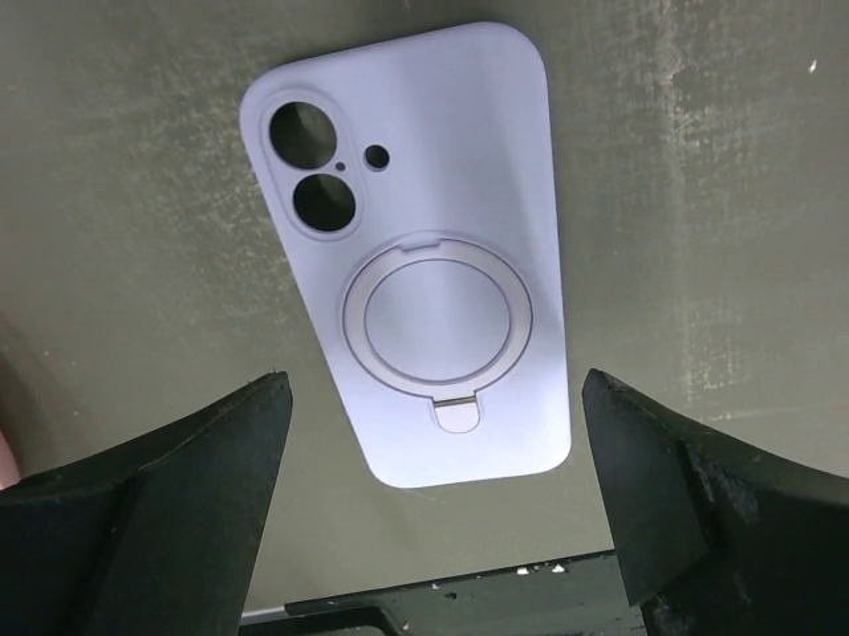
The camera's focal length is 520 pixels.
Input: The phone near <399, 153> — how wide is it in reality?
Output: About 7.4 cm.
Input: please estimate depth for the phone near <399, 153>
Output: About 12.8 cm.
